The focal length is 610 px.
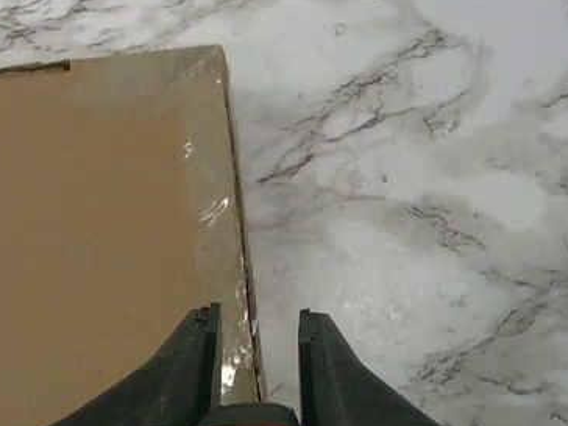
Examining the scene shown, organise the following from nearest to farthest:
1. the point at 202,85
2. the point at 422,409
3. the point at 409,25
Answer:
the point at 202,85 → the point at 422,409 → the point at 409,25

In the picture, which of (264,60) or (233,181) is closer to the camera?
(233,181)

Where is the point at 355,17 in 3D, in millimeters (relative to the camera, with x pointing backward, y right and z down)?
(-330, 38, -103)

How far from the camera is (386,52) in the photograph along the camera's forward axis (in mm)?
324

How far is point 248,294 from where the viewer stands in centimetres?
23.2

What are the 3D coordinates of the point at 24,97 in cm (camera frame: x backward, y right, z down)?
(-24.8, -10.4, -4.6)

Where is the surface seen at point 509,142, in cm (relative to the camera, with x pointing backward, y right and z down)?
(-31.1, 11.4, -3.5)

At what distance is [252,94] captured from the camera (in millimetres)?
318

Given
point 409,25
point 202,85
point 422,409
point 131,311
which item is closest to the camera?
point 131,311

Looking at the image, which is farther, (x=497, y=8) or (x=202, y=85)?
(x=497, y=8)

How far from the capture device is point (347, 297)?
29.1 cm

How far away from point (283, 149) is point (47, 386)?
0.157m

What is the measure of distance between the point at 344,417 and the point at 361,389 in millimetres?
12

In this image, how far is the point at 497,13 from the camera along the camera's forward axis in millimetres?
330

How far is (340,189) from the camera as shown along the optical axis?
30.5 centimetres

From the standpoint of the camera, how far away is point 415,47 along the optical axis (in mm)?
325

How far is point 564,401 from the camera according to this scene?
278mm

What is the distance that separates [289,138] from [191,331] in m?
0.196

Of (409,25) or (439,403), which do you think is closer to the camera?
(439,403)

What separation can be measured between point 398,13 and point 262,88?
0.084 meters

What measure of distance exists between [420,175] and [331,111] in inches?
2.19

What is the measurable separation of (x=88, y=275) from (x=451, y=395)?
0.171 m

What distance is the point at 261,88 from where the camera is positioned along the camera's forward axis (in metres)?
0.319
